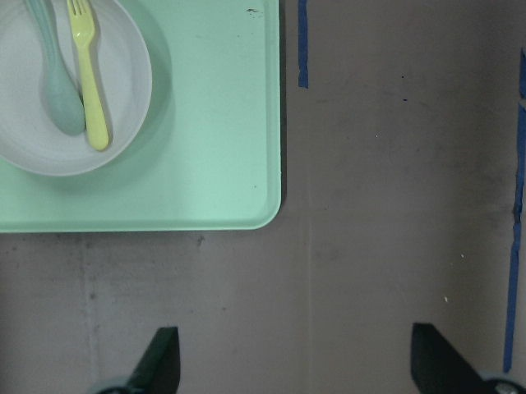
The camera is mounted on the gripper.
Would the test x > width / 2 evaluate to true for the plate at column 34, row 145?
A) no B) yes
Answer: A
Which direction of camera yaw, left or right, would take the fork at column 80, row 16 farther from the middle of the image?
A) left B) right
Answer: B
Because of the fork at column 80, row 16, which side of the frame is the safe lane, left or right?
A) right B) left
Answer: A
